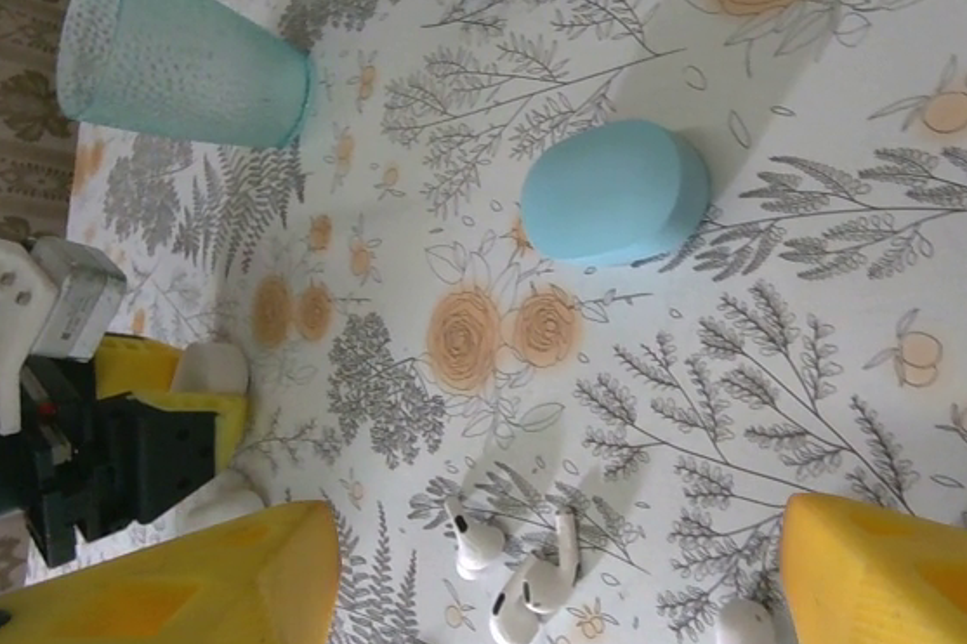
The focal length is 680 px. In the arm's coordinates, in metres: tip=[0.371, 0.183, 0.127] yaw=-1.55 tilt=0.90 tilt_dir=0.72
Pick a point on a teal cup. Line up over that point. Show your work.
Teal cup: at (155, 58)
Spot straight below the gripper: (825, 472)
Offset right in the image ≈ -0.233 m
Offset up in the image ≈ 0.168 m
Image right, in the arm's axes = (cos(yaw), sin(yaw)) = (cos(-1.55), sin(-1.55)) = (0.021, -1.000)
Image up, in the arm's axes = (-sin(yaw), cos(yaw)) = (1.000, 0.021)
Move = offset right · image right + offset up · image up = -0.233 · (0.021, -1.000) + 0.168 · (1.000, 0.021) = (0.163, 0.237) m
Goal = tip + move = (0.371, 0.183) + (0.163, 0.237) = (0.534, 0.420) m
Distance to move = √(0.163² + 0.237²) = 0.288 m
Lined up before the move (within 0.02 m)? 0.288 ≥ 0.02, so no
